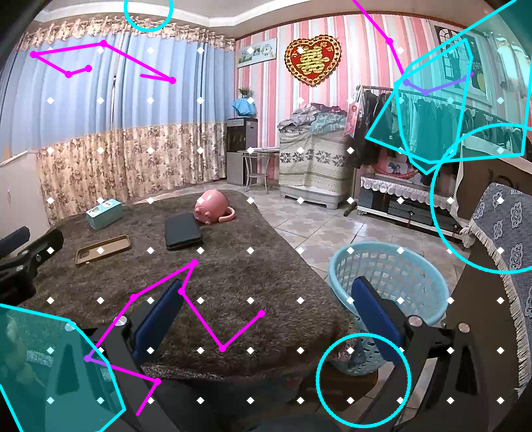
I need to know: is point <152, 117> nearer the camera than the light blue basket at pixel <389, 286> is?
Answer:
No.
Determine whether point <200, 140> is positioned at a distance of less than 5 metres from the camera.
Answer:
Yes.
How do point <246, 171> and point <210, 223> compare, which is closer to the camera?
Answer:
Point <210, 223>.
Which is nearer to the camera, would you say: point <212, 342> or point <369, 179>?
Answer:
Point <212, 342>.
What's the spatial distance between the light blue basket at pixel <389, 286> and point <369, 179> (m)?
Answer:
About 1.7 metres.
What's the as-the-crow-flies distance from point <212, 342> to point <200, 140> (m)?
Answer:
About 3.0 metres.
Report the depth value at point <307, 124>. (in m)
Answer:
About 2.0 metres.
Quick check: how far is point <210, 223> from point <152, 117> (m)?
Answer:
About 2.5 metres.
